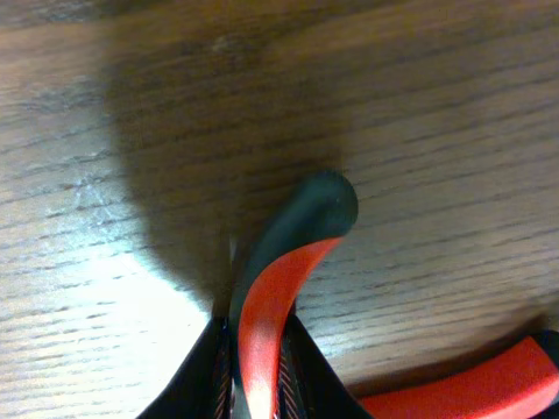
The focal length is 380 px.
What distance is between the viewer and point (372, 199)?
81 mm

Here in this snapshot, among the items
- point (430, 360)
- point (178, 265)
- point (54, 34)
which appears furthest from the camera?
point (430, 360)

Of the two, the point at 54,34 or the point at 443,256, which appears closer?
the point at 54,34

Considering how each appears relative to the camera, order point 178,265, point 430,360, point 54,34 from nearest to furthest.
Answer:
point 54,34 → point 178,265 → point 430,360

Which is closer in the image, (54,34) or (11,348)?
(54,34)

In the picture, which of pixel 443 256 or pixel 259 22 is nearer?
pixel 259 22

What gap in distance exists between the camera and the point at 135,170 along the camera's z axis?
0.074 metres

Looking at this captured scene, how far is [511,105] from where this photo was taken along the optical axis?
0.074 metres

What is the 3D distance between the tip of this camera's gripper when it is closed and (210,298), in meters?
0.016

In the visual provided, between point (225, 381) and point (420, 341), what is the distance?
5.4cm

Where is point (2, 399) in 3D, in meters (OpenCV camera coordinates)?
(-0.081, 0.056, 0.103)

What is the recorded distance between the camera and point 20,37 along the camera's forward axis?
0.199ft

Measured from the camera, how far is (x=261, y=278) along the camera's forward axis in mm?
80

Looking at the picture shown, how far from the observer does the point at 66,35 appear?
6.1cm

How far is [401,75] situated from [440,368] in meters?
0.080

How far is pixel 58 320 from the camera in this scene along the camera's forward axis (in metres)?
0.090

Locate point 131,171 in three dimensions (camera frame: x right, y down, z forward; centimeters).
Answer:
(-3.0, -0.8, 7.4)

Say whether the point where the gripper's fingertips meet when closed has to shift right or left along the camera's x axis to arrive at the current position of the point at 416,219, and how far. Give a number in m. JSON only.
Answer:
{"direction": "right", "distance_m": 0.038}

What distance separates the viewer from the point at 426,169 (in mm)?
79

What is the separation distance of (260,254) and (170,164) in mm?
26

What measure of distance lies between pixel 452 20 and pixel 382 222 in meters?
0.040

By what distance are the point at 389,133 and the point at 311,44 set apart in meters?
0.023

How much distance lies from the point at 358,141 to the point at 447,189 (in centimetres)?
2.2

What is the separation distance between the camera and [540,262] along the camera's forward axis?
9.2 cm

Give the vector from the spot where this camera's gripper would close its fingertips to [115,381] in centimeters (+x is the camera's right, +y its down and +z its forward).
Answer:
(-3.7, 1.4, 0.7)

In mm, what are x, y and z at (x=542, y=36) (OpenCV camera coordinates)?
(45, -30, 68)
